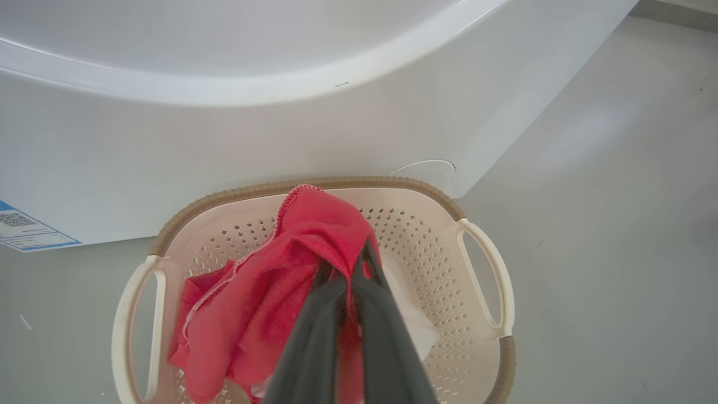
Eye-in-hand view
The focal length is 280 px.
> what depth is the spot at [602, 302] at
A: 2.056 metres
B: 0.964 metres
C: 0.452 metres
C
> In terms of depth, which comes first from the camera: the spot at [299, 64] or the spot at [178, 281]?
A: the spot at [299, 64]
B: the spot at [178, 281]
A
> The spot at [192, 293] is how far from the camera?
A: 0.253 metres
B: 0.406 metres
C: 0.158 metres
A
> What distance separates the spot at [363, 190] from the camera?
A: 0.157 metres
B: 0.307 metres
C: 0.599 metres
B
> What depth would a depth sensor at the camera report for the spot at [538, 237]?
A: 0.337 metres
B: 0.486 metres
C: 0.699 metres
B
